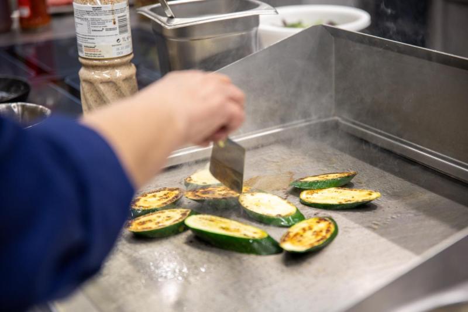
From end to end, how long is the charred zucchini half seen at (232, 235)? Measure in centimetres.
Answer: 10.1
